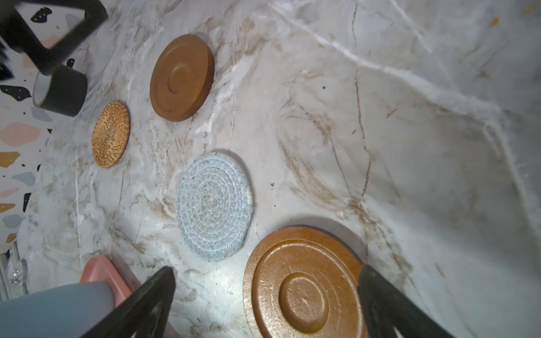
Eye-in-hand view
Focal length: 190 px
Only counting the approach direction, the cream woven round coaster at column 111, row 129 is forward of the fingertip plane by 251mm.
The arm's lateral step to align the jaws with the cream woven round coaster at column 111, row 129 is 255mm left.
For the fingertips to be even with the blue coaster at column 215, row 201, the arm must advance 105mm.
